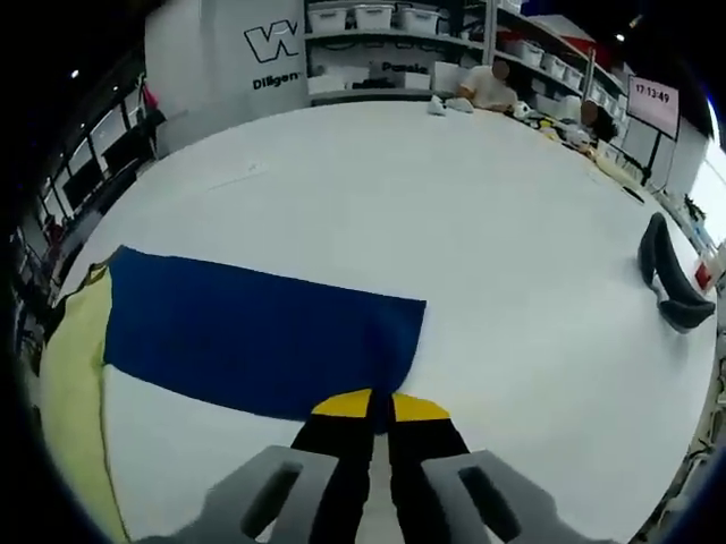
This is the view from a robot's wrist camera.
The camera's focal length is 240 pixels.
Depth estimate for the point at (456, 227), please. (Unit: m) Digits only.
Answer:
0.218
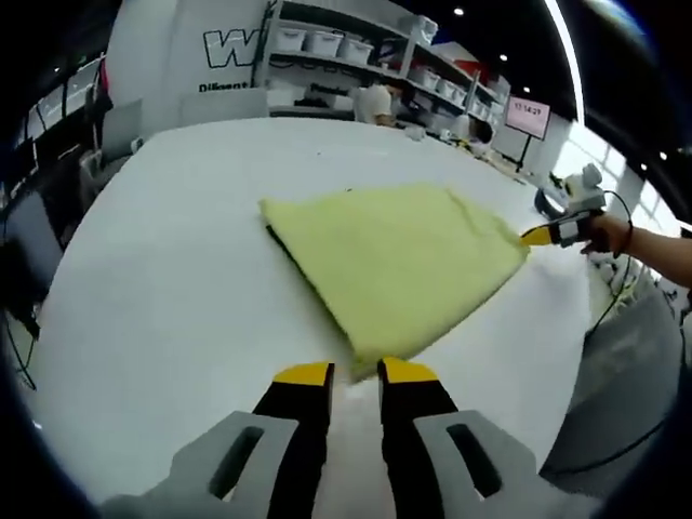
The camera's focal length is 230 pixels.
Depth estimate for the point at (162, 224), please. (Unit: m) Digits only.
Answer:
0.202
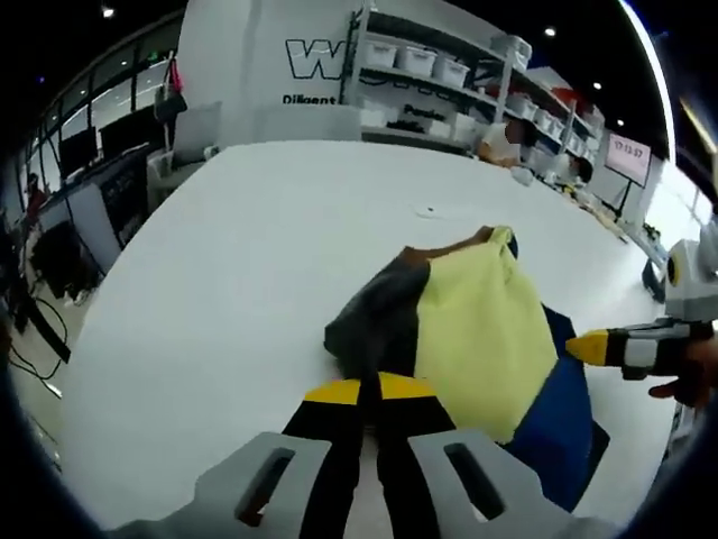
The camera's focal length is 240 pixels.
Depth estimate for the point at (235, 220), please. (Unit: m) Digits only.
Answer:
0.287
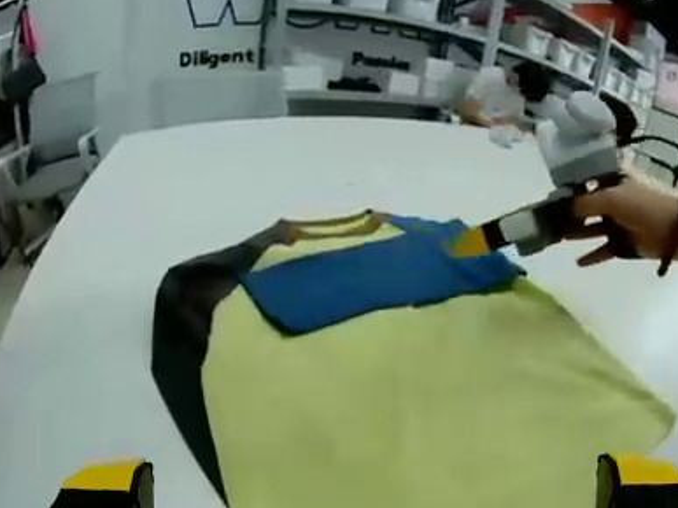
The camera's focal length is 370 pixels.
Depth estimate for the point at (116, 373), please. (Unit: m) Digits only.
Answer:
0.249
